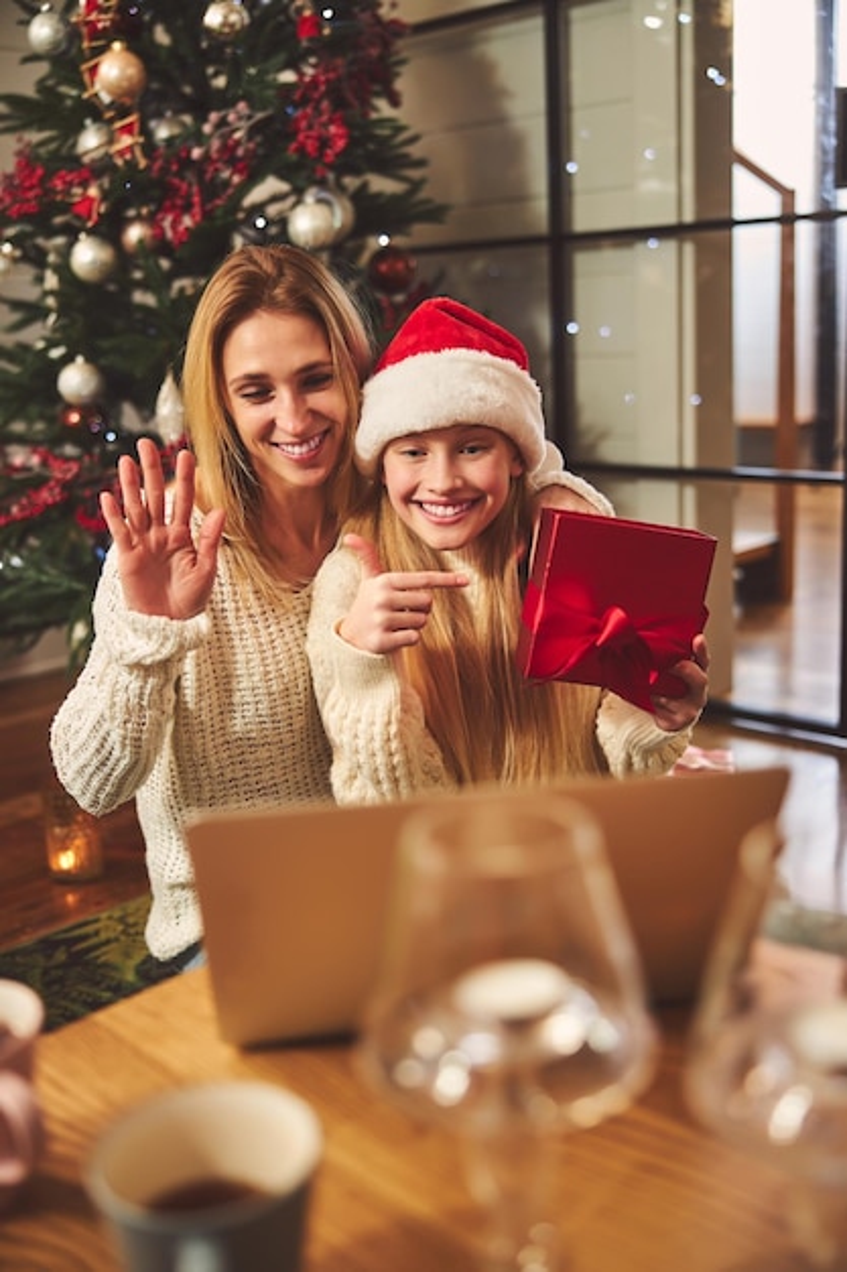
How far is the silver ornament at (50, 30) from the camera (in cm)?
283.6
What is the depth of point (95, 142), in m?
2.867
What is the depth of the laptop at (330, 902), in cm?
73.5
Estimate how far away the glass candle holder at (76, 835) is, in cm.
284.6
